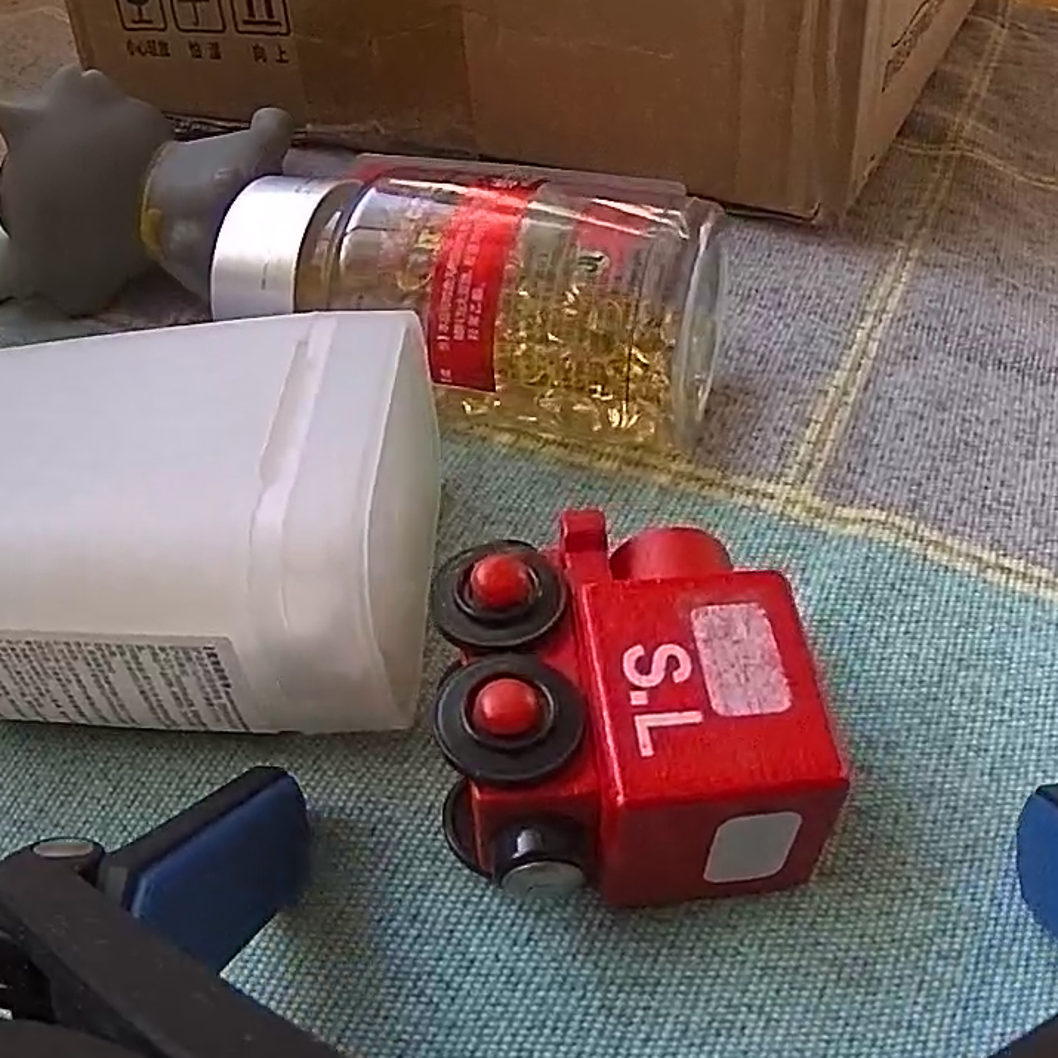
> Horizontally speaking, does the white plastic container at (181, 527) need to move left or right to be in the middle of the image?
right
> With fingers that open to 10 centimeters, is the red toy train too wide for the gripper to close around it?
no
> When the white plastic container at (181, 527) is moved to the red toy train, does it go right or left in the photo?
right
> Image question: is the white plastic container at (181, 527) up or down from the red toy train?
up
